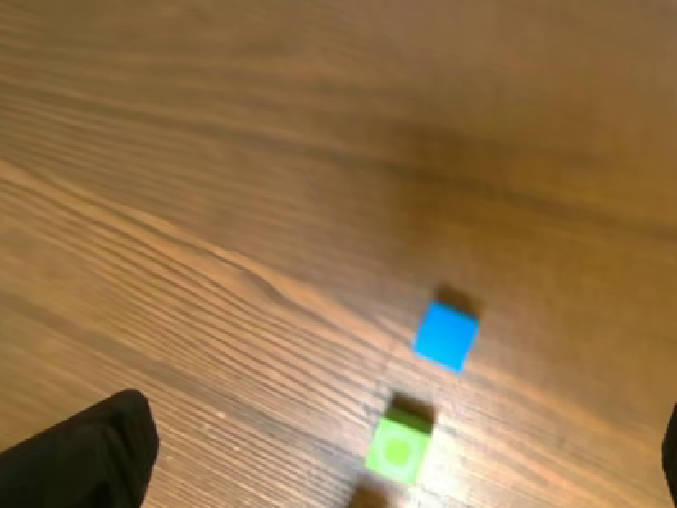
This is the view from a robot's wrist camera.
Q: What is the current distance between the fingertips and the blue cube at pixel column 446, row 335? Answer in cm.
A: 16.4 cm
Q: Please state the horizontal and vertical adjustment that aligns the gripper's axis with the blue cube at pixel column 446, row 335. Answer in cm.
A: right: 1.7 cm, down: 8.3 cm
